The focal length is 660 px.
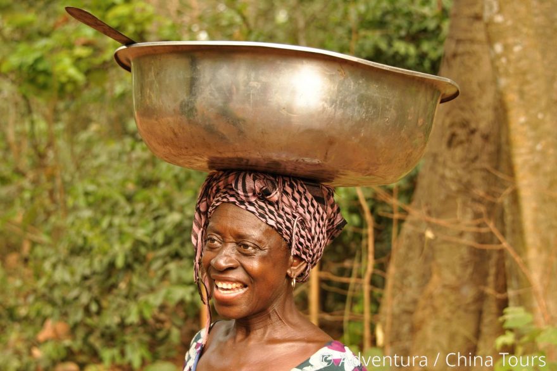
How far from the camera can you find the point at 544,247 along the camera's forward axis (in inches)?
120

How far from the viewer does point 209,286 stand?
1837 millimetres

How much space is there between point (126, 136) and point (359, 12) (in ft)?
7.49

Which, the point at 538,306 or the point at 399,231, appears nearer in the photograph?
the point at 538,306

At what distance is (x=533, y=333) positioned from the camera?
2.66 meters

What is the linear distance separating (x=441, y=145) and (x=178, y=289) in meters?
1.94

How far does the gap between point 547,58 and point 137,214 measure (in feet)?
9.68

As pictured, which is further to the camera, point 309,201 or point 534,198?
point 534,198

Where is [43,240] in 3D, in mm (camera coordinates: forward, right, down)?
(5367, -1921, 450)

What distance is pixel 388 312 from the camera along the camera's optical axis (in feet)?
13.3

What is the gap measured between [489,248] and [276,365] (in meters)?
2.26

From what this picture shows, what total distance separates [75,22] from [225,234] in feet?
13.4

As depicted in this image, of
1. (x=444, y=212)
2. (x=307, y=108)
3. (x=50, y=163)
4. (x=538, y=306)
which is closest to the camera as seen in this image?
(x=307, y=108)

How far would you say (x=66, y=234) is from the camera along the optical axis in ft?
16.3

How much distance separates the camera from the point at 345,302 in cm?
584

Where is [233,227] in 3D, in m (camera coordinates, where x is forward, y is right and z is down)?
(1.76, -0.12, 0.11)

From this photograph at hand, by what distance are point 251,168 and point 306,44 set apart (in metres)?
4.38

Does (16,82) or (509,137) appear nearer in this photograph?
(509,137)

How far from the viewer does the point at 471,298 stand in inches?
148

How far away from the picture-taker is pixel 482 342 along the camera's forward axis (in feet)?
12.0

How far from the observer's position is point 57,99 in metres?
5.16

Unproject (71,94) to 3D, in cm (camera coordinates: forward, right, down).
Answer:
(543, -171, -75)

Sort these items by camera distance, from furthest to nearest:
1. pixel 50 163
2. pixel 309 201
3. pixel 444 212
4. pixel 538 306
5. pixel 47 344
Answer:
pixel 50 163
pixel 47 344
pixel 444 212
pixel 538 306
pixel 309 201
